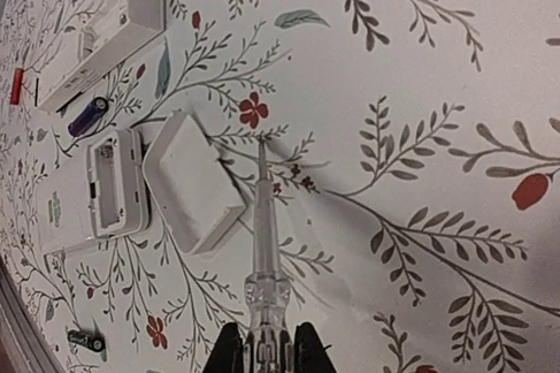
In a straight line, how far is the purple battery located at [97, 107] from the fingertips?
Around 181 mm, I'd say.
